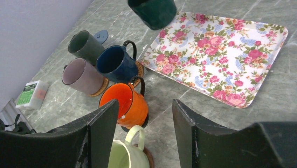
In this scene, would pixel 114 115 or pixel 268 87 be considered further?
pixel 268 87

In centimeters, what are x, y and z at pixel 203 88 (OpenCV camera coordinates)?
(12.0, 1.2, 34.9)

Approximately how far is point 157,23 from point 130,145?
0.26m

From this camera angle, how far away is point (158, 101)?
0.39m

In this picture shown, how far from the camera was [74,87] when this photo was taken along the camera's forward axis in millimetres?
422

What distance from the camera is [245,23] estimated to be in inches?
14.49

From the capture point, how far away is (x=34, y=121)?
1.806ft

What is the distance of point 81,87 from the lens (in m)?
0.43

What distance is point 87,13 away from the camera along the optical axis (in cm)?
76.9

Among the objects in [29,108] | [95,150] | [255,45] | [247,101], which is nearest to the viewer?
[95,150]

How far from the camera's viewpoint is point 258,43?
0.34 m

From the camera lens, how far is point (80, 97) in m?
0.51

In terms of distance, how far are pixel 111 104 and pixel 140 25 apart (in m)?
0.48

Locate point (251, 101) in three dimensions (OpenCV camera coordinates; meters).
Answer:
(0.189, 0.034, 0.284)

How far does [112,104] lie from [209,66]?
30.1 centimetres

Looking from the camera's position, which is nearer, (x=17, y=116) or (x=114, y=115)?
(x=114, y=115)

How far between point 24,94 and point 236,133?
2.436 feet

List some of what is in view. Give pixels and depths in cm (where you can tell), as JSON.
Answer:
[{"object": "grey-blue coaster", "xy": [101, 35], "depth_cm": 62.1}, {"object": "dark grey cup", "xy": [85, 43]}, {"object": "navy cup", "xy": [115, 64]}]
